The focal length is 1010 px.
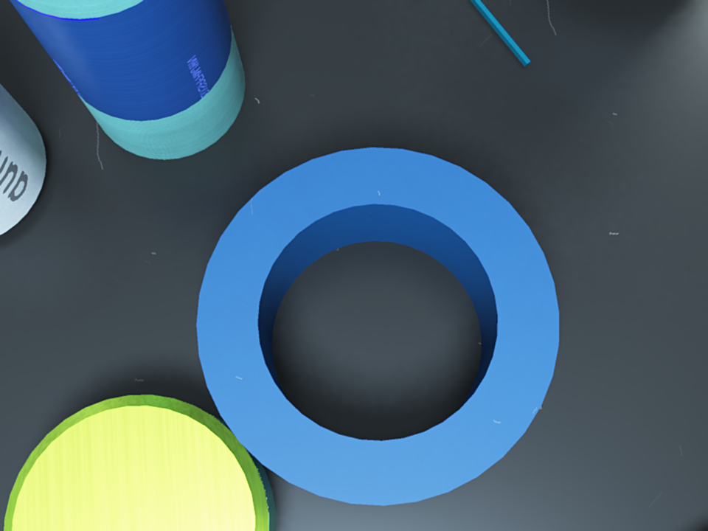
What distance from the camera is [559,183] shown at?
1.243 ft

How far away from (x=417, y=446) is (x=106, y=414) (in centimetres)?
10.1

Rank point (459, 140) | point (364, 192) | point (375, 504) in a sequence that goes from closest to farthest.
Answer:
point (375, 504)
point (364, 192)
point (459, 140)

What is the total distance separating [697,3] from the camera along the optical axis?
0.395 meters

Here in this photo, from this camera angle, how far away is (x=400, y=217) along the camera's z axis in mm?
340

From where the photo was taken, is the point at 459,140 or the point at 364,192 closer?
the point at 364,192

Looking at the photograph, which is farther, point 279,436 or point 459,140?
point 459,140

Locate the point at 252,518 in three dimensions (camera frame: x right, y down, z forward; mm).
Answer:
(-32, 80, 319)

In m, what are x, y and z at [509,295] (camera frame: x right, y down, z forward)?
(0.049, 0.009, 0.321)

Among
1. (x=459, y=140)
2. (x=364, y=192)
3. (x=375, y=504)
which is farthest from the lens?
(x=459, y=140)

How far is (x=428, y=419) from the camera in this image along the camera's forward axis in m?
0.360

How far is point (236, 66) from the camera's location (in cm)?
36.6

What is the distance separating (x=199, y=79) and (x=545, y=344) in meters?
0.141

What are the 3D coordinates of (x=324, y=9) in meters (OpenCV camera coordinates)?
(-0.012, -0.100, 0.396)

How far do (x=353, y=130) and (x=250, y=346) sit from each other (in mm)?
107

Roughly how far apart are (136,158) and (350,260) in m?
0.091

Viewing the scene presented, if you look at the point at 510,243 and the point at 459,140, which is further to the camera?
the point at 459,140

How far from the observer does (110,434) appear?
325mm

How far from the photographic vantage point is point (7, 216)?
1.191 ft

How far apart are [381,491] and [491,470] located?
0.205 ft

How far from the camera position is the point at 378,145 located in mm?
383

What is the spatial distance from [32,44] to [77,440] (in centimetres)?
16.3

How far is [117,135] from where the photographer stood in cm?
36.8
